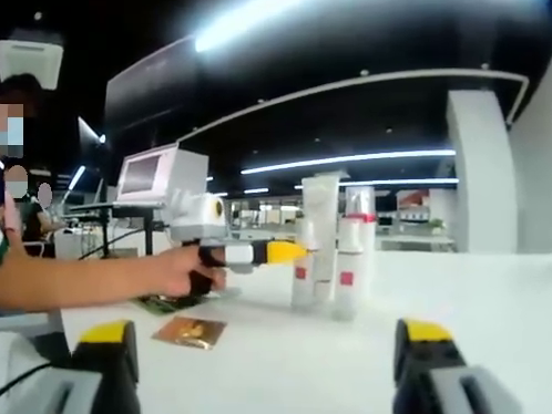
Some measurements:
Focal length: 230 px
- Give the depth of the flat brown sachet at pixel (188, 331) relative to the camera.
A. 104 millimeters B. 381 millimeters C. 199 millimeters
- C
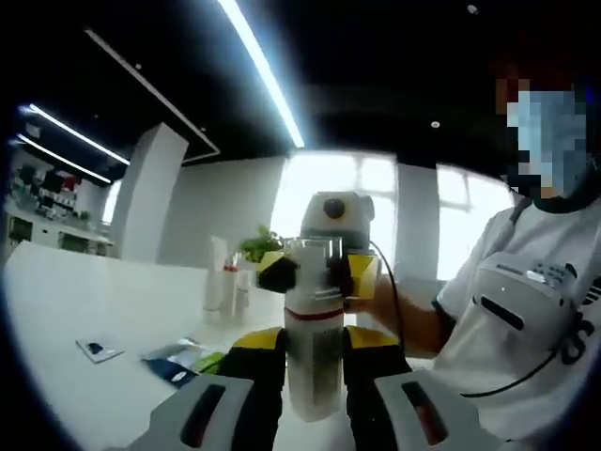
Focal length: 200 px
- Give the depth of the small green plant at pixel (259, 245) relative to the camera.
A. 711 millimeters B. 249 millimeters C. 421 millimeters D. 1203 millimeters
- D
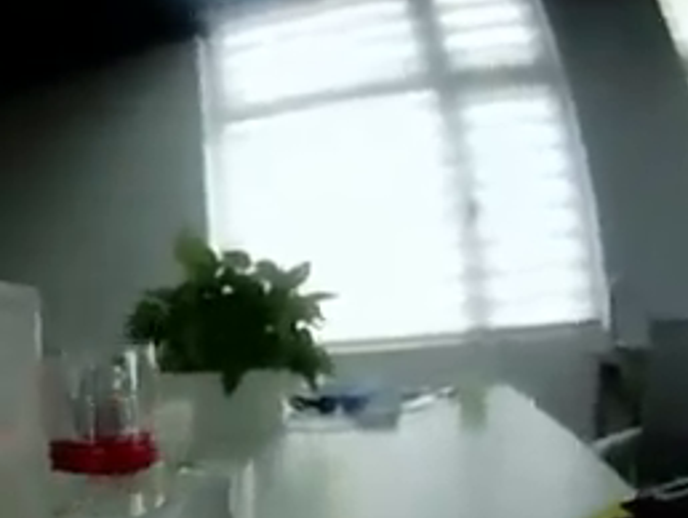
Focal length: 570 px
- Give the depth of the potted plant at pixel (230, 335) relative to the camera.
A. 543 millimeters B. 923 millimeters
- B
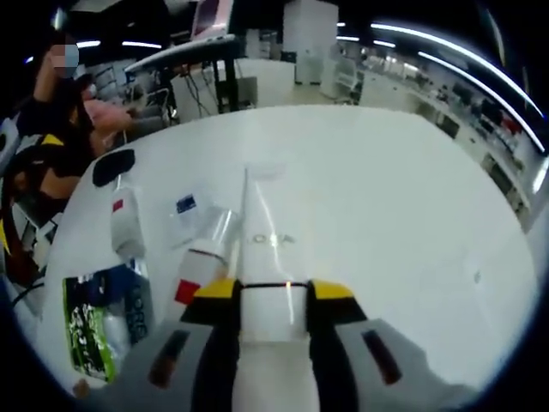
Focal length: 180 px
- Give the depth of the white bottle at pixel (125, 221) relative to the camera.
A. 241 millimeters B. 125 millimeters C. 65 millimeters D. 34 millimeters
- B
